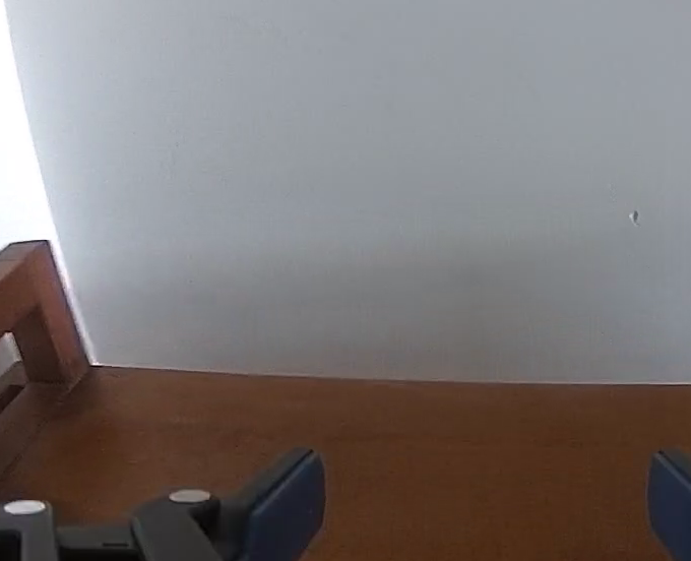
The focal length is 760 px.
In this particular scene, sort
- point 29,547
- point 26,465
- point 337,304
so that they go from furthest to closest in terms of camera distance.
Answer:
point 337,304 > point 26,465 > point 29,547

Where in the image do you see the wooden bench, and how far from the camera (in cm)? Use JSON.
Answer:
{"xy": [484, 433], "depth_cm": 38.7}

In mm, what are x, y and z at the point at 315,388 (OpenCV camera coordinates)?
(-18, 63, 444)

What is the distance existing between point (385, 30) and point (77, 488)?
1.016 feet

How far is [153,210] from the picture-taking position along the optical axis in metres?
0.52

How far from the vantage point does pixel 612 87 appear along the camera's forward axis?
403 millimetres

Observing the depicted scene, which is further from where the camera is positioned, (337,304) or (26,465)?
(337,304)

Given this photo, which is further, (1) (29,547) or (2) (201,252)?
(2) (201,252)

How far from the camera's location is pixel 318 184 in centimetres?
48.2

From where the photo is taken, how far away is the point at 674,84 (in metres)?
0.39

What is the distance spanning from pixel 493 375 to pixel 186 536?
0.45m

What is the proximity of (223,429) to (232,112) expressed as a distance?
0.20 meters

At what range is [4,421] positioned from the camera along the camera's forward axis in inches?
17.84

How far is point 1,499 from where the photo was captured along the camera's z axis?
1.274ft

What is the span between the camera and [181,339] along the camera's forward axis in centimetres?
57.3

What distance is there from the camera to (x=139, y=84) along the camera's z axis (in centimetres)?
47.6

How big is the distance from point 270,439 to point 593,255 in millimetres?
228

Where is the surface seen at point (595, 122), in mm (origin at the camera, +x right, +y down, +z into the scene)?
(143, -93, 416)
